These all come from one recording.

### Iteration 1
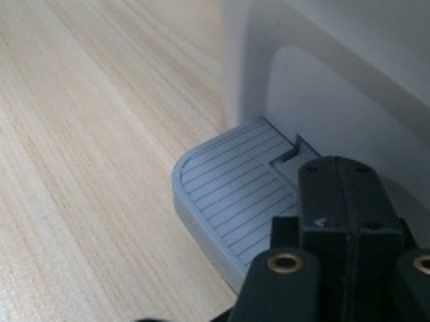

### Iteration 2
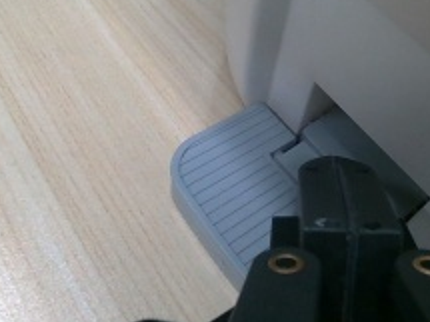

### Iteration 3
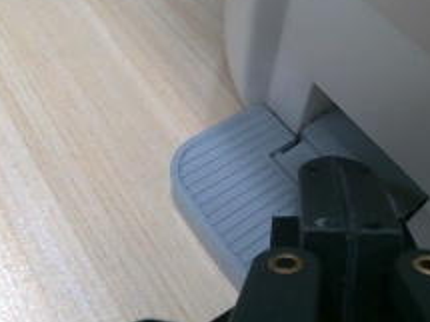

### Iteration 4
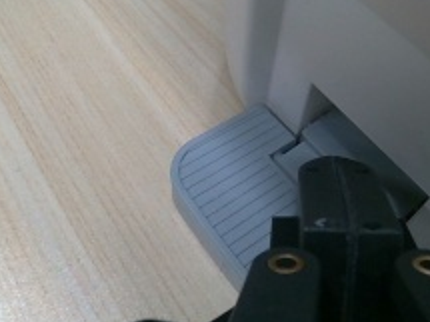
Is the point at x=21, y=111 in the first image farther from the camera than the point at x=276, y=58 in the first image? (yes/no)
yes
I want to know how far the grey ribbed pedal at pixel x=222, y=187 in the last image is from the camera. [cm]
11.5 cm
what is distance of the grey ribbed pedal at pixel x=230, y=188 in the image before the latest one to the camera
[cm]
11.4 cm
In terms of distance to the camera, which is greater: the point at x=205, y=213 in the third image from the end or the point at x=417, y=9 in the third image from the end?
the point at x=205, y=213 in the third image from the end
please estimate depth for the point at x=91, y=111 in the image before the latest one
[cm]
13.7 cm
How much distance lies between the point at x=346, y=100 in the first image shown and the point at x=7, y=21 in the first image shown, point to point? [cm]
17.2 cm
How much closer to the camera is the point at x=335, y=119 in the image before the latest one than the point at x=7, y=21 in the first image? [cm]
9.4 cm
